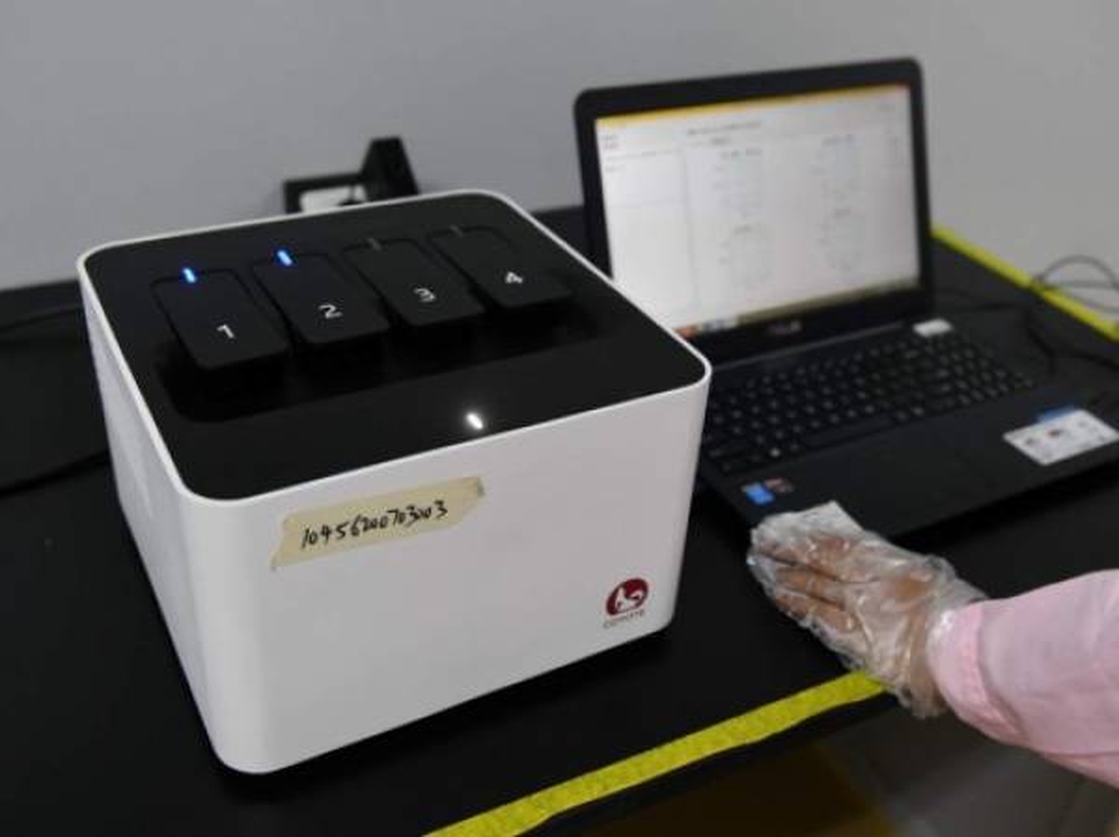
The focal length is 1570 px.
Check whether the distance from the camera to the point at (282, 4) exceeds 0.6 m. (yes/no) yes
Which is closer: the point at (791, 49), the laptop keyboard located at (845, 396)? the laptop keyboard located at (845, 396)
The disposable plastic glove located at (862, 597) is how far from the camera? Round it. 1.1 m
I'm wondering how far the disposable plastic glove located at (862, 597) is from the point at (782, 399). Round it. 0.2 m
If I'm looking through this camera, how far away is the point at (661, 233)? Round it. 1.3 m
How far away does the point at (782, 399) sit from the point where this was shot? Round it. 1.3 m
